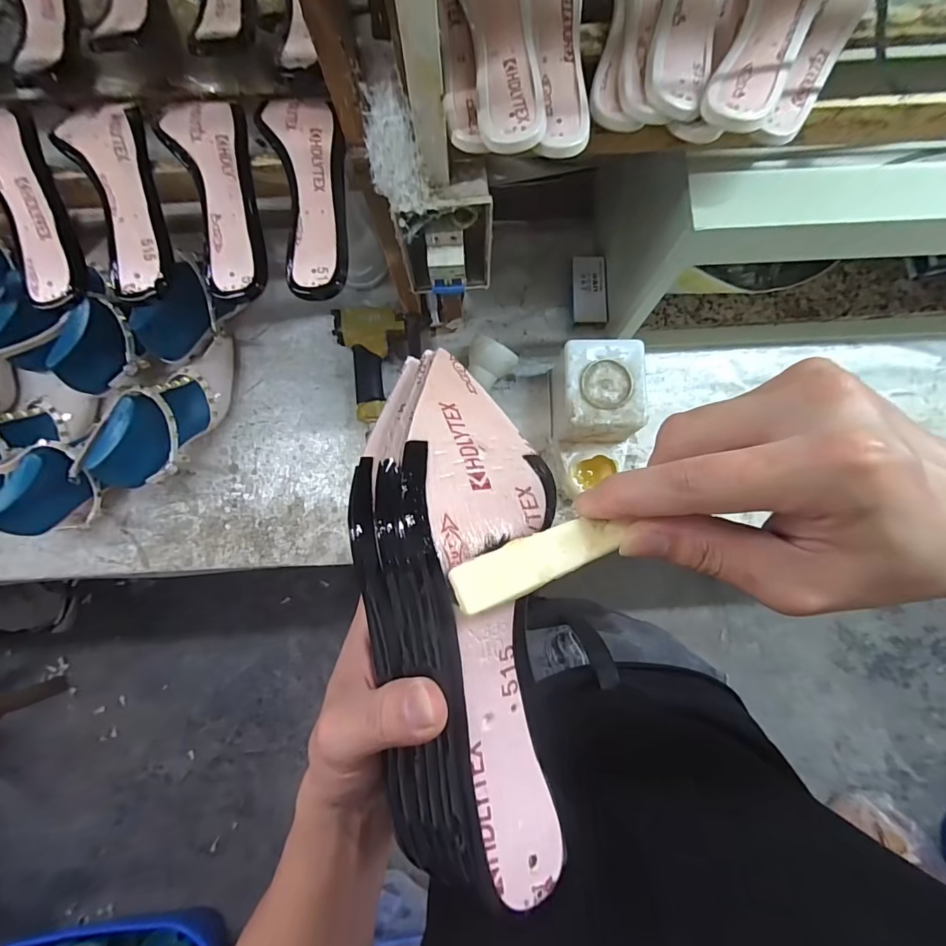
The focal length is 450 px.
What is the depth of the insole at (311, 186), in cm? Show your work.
Endpoints: (293, 98), (332, 298)
True span ≈ 17.7 cm
Apparent span = √((332 − 293)² + (298 − 98)²) = 204 px
Distance from the camera = focal length × true span / apparent span = 450 × 17.7 / 204 = 39.0 cm
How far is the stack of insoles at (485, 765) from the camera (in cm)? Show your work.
Endpoints: (443, 349), (460, 884)
True span ≈ 23.4 cm
Apparent span = √((460 − 443)² + (884 − 349)²) = 535 px
Distance from the camera = focal length × true span / apparent span = 450 × 23.4 / 535 = 19.7 cm
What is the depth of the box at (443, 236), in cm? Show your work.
Endpoints: (393, 225), (493, 225)
True span ≈ 9.9 cm
Apparent span = 493 − 393 = 100 px
Distance from the camera = focal length × true span / apparent span = 450 × 9.9 / 100 = 44.5 cm
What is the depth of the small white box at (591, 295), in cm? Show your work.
Endpoints: (588, 256), (590, 325)
True span ≈ 10.6 cm
Apparent span = √((590 − 588)² + (325 − 256)²) = 69 px
Distance from the camera = focal length × true span / apparent span = 450 × 10.6 / 69 = 69.1 cm
